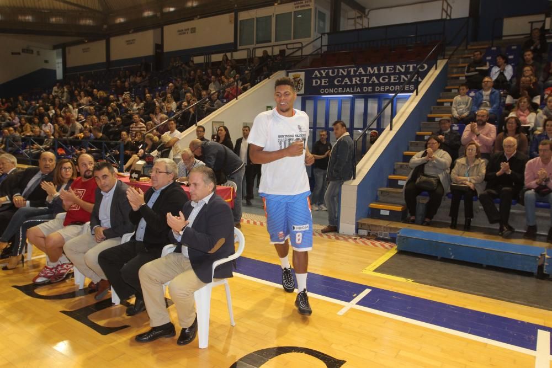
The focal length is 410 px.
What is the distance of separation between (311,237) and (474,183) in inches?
140

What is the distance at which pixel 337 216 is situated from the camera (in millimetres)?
6656

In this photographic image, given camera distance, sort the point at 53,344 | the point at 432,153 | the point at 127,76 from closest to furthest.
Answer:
the point at 53,344 < the point at 432,153 < the point at 127,76

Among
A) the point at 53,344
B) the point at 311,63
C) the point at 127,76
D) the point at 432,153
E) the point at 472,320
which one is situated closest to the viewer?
the point at 53,344

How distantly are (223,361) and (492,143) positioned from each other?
572 cm

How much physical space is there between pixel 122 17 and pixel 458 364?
23581 millimetres

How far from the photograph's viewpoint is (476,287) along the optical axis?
14.3ft

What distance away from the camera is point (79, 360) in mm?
2785

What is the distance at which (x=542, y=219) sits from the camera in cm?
569

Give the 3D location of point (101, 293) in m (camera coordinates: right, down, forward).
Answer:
(-1.64, 1.03, 3.85)

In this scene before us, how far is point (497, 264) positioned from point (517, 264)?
21cm

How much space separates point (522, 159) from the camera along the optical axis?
588 centimetres

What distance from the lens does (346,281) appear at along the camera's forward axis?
440 centimetres

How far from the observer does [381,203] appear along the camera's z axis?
22.4ft

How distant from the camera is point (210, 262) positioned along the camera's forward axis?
301cm

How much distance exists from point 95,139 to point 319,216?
6.59 m

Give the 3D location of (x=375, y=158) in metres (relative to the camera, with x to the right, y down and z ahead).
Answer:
(1.66, -0.43, 6.83)

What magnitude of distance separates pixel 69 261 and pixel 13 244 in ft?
2.82

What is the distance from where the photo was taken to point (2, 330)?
10.5ft

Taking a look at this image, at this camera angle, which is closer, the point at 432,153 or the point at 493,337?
the point at 493,337

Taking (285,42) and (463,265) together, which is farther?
(285,42)

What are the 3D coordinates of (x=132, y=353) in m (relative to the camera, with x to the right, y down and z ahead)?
(-1.02, 1.20, 2.90)

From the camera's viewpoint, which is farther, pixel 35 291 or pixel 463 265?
pixel 463 265
